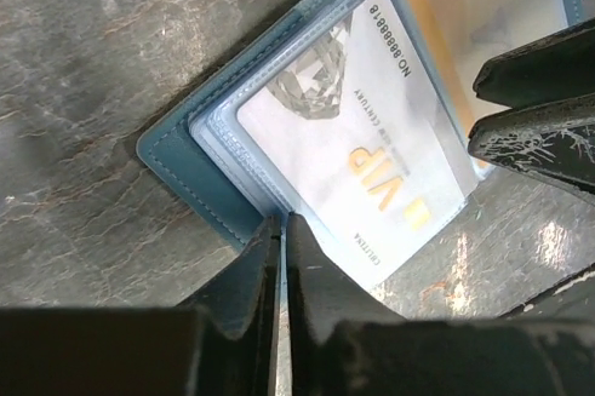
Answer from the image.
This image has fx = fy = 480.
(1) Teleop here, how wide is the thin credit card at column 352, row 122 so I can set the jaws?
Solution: Roughly 2 in
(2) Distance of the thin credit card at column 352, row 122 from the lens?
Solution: Roughly 6 in
